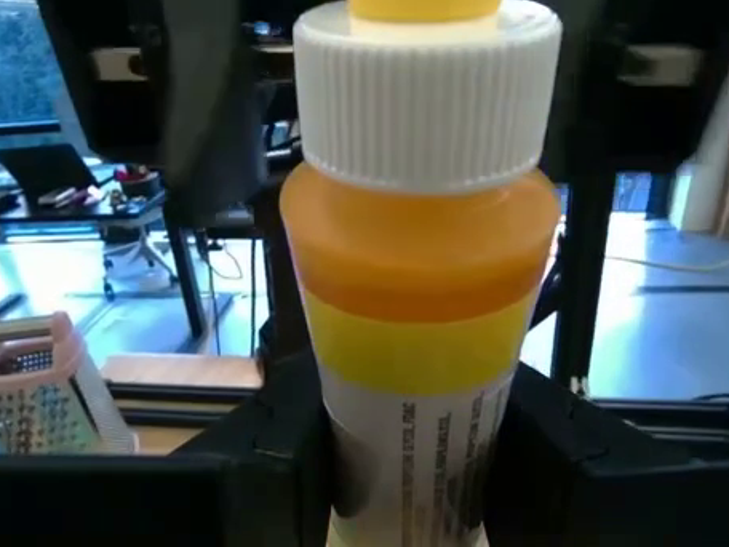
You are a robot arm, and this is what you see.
Grasp planning: width of the white cap?
15 millimetres
Please determine how far apart the bottle at column 419, row 203 and the white cap at column 424, row 93 are.
11 millimetres
How far is the bottle at column 419, row 203 from me, looking through this camera?
52 millimetres
Give me a length estimate for the white cap.
25 millimetres
